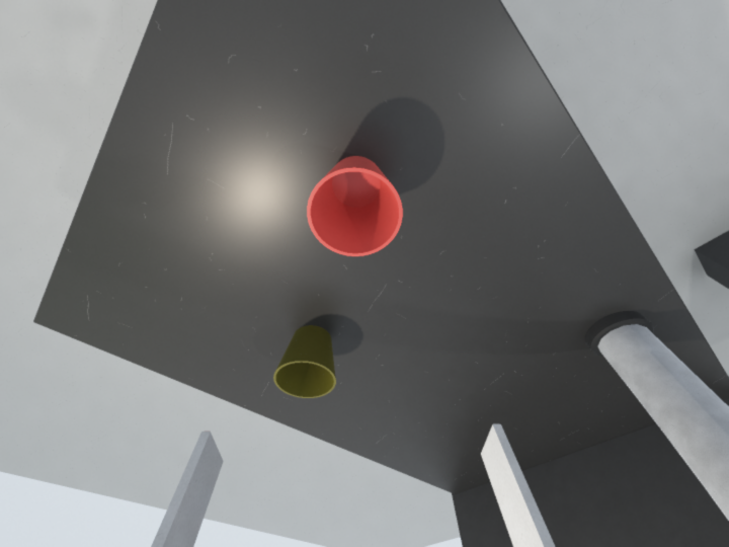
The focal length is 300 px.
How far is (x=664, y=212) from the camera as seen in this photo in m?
1.297

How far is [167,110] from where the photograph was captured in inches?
11.76

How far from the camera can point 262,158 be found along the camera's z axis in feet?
1.070

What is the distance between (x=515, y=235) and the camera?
0.384 metres

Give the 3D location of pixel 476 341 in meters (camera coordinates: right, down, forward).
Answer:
(0.188, 0.115, 0.502)

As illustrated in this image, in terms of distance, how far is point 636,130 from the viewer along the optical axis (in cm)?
110.4

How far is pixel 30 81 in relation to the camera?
1005 mm

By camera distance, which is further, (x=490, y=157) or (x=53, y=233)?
(x=53, y=233)

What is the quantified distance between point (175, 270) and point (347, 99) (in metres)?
0.319

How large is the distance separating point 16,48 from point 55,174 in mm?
418

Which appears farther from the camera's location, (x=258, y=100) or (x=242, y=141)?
(x=242, y=141)

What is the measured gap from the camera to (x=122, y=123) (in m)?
0.305

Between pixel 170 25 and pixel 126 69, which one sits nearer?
pixel 170 25

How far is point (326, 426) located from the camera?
66.2 cm

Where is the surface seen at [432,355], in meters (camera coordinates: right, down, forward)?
(0.119, 0.142, 0.521)

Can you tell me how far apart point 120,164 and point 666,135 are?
164.9 centimetres

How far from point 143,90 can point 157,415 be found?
2.665m
